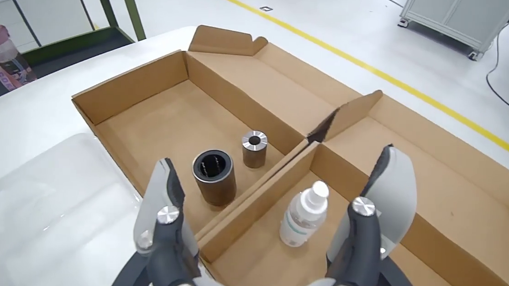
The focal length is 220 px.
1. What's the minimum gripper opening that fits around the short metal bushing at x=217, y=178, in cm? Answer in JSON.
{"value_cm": 4.5}
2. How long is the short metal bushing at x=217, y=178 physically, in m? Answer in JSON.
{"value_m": 0.079}
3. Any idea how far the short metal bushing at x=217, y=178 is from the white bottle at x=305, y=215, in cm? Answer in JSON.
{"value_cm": 11.7}
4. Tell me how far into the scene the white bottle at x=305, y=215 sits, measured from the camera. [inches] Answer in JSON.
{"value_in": 8.2}
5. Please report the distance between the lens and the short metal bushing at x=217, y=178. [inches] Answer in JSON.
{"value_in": 10.5}
